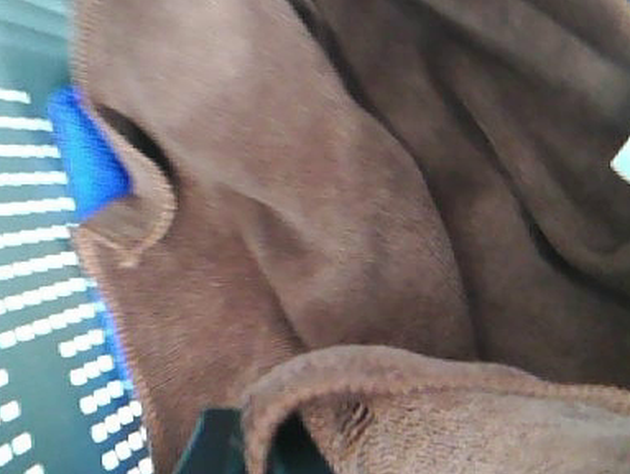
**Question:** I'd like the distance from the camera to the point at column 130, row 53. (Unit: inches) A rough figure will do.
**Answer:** 10 in

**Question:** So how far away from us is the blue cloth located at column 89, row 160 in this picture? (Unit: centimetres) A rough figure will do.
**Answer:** 30 cm

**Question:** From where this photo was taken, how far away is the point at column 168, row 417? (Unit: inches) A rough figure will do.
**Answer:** 11 in

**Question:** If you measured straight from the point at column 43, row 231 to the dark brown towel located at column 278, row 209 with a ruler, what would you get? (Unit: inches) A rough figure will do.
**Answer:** 4 in

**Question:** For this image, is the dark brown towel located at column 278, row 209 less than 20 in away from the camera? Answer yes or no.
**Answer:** Yes

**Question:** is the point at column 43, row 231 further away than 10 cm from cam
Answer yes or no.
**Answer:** Yes

